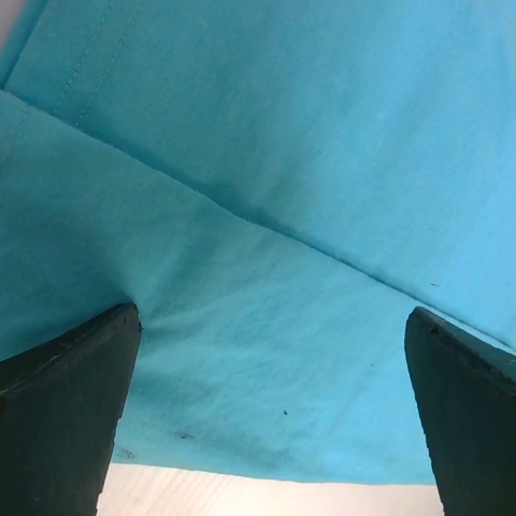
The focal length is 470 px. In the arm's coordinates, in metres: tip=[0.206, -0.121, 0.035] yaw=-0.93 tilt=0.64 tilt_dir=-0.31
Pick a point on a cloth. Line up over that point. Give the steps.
Cloth: pixel (282, 169)
Where the gripper would land: (235, 287)
Error right in the picture ≈ 0.021 m
Error up in the picture ≈ 0.039 m
Picture right, in the arm's axes = (cos(yaw), sin(yaw)) = (cos(-0.93), sin(-0.93)) = (0.598, -0.802)
Picture up, in the arm's axes = (-sin(yaw), cos(yaw)) = (0.802, 0.598)
Move = error right × picture right + error up × picture up = 0.021 × (0.598, -0.802) + 0.039 × (0.802, 0.598) = (0.044, 0.006) m
New position = tip + move = (0.206, -0.121) + (0.044, 0.006) = (0.250, -0.115) m
Length of the move = √(0.044² + 0.006²) = 0.044 m
Lined up to begin with (within 0.02 m)? 0.044 ≥ 0.02, so no
